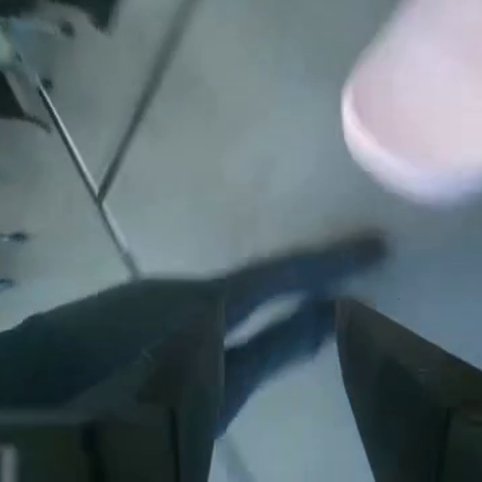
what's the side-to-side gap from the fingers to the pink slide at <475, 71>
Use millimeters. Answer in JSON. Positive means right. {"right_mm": 87}
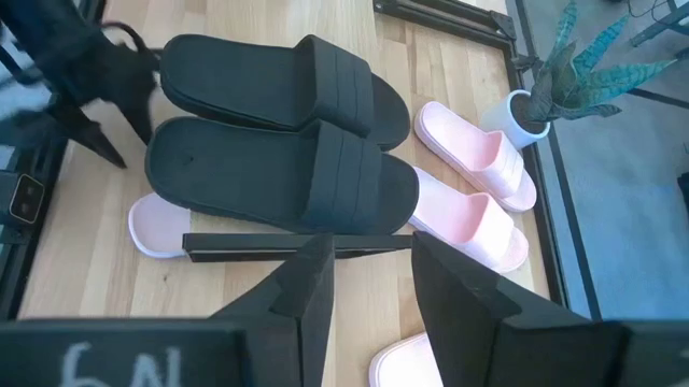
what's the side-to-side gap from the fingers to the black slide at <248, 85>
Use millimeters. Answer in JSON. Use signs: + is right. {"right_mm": -98}
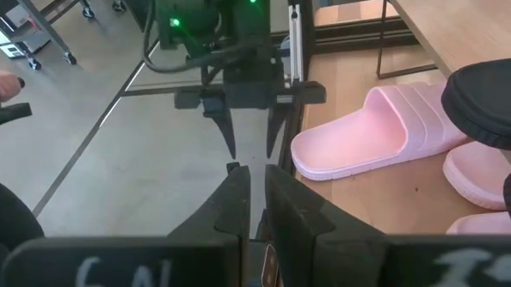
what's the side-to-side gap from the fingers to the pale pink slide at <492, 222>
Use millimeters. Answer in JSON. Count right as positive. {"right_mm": 241}
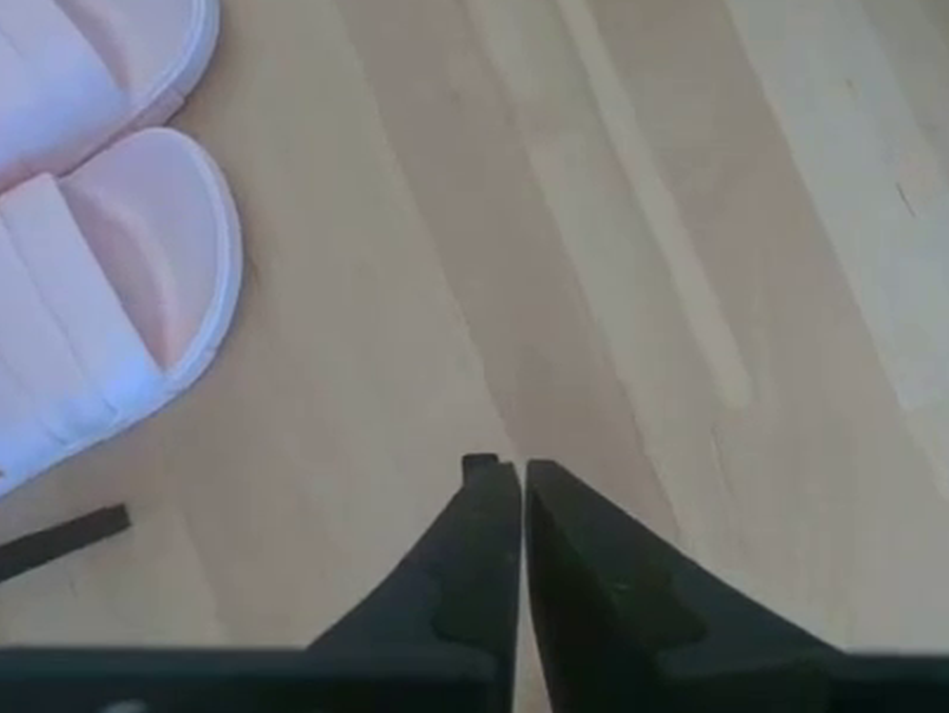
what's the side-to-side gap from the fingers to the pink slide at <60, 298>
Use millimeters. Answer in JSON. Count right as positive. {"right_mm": -155}
